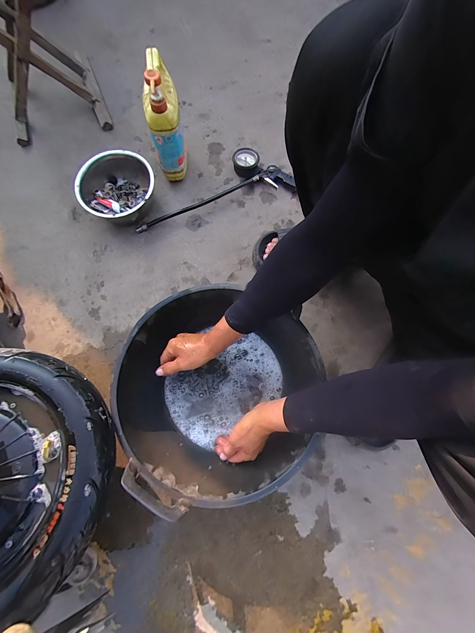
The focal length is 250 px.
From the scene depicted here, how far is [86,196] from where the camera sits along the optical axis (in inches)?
24.75

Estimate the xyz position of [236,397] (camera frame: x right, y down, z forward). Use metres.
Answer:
(-0.003, 0.179, 0.556)

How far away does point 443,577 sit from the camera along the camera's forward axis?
50.1 centimetres

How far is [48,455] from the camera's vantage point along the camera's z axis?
1.194ft

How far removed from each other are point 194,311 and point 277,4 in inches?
47.17

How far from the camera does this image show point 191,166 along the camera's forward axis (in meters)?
0.72

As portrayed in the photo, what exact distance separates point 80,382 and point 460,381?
0.50 metres

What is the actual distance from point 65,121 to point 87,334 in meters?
0.61

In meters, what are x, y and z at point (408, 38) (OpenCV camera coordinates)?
(0.122, -0.198, 0.179)

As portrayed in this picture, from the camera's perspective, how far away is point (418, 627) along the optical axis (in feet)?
1.58

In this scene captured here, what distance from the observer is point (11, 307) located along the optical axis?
585mm

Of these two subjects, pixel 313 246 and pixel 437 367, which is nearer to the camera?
pixel 437 367

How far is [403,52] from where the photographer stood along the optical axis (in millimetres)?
183

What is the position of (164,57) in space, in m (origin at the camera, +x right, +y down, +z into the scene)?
(-0.241, -0.854, 0.832)

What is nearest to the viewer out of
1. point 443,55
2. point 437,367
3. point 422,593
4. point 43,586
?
point 443,55

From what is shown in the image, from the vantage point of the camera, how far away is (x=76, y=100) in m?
0.70

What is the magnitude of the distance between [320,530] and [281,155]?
0.94m

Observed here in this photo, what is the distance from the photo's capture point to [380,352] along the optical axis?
0.60 metres

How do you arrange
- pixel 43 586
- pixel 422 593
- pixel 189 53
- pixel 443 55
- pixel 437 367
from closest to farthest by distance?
pixel 443 55, pixel 437 367, pixel 43 586, pixel 422 593, pixel 189 53

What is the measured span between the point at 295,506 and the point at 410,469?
0.26 m

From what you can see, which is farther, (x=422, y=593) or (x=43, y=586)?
(x=422, y=593)

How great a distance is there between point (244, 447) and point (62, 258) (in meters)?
0.62

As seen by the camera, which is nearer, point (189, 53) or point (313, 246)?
point (313, 246)
